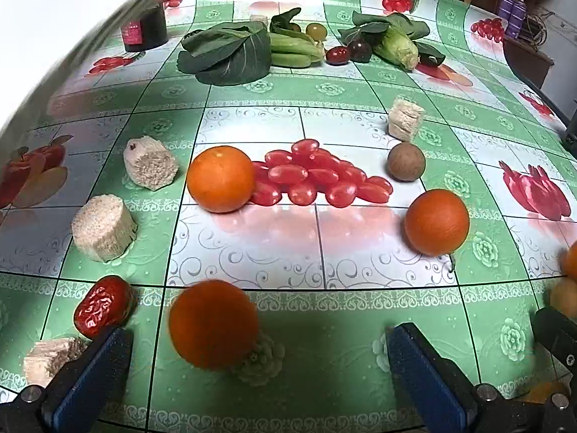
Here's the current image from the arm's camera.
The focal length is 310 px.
The dark orange round fruit at (214,317) measures twenty-nine millimetres across.
The red fruit at (341,193) lies at roughly one hundred fifty-six millimetres from the camera.
As the crow flies, the red fruit at (341,193) to the dark orange round fruit at (214,317) is ninety-eight millimetres.
